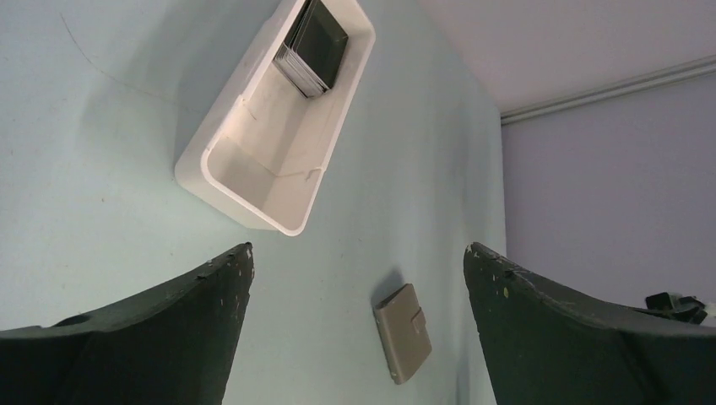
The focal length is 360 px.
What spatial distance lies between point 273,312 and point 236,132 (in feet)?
0.540

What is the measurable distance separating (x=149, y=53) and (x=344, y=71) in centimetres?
18.1

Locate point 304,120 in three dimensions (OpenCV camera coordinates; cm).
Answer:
(-5.9, -8.6, 37.8)

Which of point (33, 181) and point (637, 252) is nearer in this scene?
point (33, 181)

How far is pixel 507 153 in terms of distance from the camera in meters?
0.981

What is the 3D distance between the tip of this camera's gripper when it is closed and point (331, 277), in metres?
0.253

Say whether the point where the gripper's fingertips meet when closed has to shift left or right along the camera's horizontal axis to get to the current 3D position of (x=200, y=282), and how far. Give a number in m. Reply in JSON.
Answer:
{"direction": "left", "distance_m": 0.043}

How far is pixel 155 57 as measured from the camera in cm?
27.3

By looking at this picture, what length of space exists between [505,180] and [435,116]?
42.2cm

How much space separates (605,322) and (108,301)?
10.62 inches

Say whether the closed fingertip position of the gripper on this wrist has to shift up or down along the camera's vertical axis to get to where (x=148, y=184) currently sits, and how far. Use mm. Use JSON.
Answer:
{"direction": "up", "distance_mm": 32}

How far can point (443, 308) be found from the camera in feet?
1.918

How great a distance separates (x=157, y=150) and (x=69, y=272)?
0.321ft

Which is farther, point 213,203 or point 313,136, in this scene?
point 313,136

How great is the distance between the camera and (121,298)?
0.781 ft

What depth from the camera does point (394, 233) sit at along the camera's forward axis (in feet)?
1.635

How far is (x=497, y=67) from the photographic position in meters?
0.821

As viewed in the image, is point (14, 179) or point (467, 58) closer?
point (14, 179)

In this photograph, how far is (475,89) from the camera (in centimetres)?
82.1

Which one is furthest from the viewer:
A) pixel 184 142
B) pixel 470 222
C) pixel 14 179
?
pixel 470 222

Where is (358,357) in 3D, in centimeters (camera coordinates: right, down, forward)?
(-0.3, 17.6, 41.3)

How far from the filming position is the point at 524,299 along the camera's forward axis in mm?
92

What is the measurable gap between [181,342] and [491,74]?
0.895 metres

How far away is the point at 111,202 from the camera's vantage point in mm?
240

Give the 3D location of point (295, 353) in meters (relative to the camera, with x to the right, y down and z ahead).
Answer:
(-0.062, 0.143, 0.344)

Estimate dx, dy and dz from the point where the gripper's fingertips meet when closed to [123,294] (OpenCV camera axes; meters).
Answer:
(-0.156, 0.042, 0.090)

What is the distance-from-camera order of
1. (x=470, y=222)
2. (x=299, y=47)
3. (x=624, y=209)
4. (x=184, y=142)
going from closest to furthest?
(x=184, y=142), (x=299, y=47), (x=470, y=222), (x=624, y=209)
